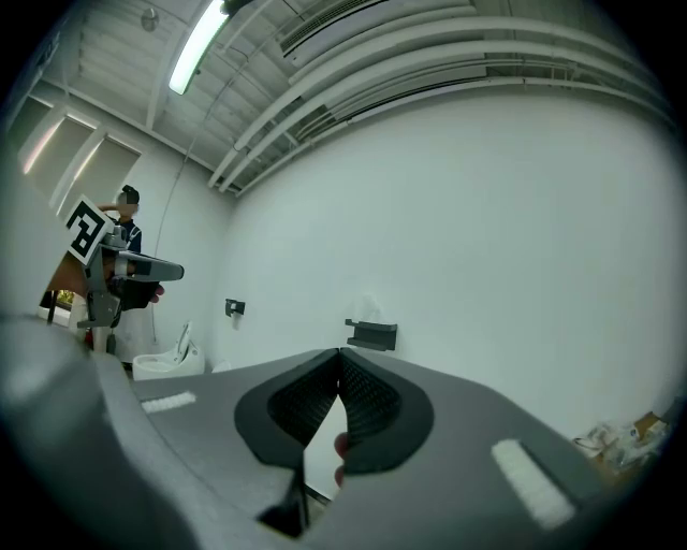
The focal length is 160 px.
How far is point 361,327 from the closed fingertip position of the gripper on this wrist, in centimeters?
55.5

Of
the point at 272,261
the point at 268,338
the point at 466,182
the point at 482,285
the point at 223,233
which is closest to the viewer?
the point at 482,285

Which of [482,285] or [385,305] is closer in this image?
[482,285]

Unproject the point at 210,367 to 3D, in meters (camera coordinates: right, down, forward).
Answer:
(-1.597, 1.177, 1.485)

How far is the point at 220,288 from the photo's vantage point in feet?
5.64

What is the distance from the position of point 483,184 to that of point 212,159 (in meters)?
3.14

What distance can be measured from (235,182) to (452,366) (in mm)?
3212

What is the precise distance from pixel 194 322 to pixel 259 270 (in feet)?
4.80

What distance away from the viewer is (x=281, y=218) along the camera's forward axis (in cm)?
129.6

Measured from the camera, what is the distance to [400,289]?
2.132 feet

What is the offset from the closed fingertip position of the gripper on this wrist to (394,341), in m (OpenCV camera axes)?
(0.219, 0.227, 0.501)

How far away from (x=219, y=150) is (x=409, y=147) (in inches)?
98.18

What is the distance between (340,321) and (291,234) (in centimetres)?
74.3

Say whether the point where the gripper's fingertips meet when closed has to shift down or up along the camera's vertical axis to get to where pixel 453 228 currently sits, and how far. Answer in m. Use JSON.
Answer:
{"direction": "up", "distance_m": 0.231}

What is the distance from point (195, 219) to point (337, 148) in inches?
85.53

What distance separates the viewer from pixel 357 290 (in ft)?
2.46

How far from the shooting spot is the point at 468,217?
55.3 centimetres

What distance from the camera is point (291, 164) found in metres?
1.54

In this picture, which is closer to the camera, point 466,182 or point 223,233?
point 466,182

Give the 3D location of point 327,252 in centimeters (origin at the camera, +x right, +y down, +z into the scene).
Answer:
(-7.9, -10.5, 90.8)

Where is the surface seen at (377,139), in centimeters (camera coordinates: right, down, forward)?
(25.5, -95.2, 96.3)

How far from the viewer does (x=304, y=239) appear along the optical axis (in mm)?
1058

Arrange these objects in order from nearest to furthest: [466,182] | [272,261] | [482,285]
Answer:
[482,285], [466,182], [272,261]

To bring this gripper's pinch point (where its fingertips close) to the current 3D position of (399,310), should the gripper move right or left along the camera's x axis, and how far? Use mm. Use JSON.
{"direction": "right", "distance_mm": 245}

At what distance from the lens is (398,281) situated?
2.165 ft

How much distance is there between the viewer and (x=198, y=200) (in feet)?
5.99

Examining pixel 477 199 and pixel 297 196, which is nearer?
pixel 477 199
